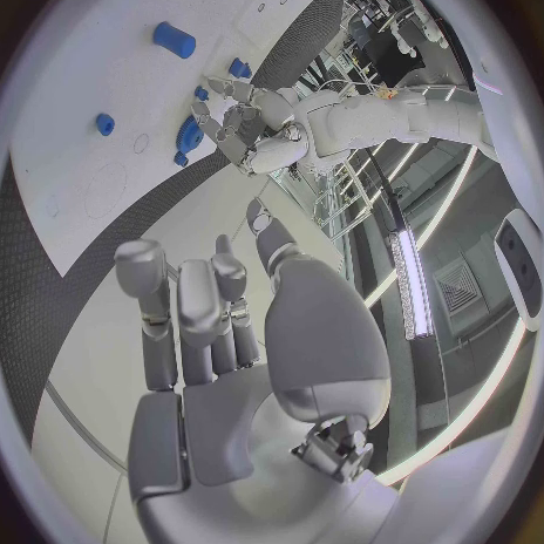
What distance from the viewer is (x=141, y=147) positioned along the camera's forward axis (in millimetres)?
137

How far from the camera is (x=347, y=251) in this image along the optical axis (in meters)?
2.261

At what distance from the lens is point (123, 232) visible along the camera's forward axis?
0.682 feet

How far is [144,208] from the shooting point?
0.238 m

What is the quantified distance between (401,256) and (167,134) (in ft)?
2.472

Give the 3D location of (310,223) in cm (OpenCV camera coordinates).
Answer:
(29.8, -30.3, 119.5)

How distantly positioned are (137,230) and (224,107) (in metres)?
0.274

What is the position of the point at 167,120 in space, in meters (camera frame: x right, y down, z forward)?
(-0.139, -0.166, 0.147)

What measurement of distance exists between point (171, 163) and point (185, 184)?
13.6 centimetres

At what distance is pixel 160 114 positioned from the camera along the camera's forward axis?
0.420ft

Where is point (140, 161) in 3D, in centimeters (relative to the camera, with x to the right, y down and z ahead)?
(-18.1, -12.4, 15.1)

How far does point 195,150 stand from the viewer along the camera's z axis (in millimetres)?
276

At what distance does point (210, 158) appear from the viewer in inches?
15.33

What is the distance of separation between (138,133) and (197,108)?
9.3 cm

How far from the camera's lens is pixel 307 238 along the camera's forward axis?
1.199 m

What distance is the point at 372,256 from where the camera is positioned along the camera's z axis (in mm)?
2143
